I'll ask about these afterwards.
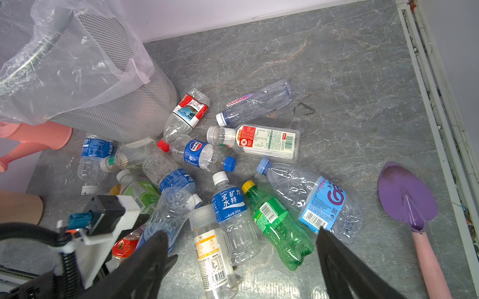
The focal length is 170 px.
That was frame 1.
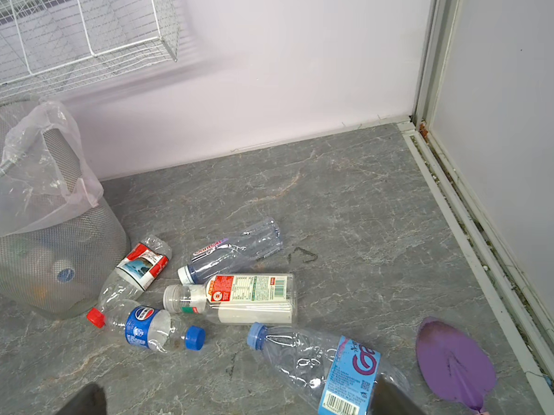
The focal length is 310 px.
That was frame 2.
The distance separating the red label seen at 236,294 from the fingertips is 35 centimetres.
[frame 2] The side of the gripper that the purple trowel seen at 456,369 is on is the right.
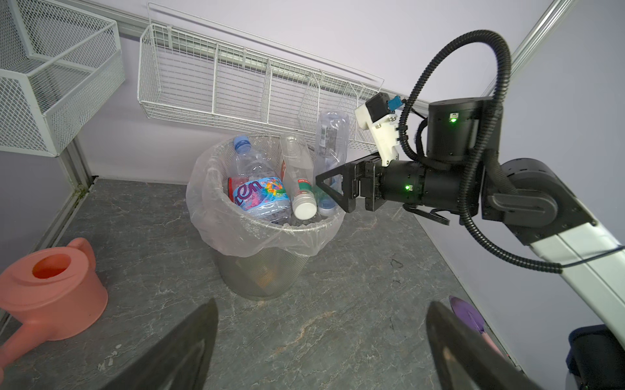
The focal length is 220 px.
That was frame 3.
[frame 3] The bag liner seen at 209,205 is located 29 centimetres from the end effector's fingertips.
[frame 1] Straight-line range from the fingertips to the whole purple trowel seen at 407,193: 34 centimetres.
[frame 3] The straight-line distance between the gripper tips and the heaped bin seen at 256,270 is 36 centimetres.
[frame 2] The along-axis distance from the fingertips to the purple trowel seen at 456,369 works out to 18 centimetres.
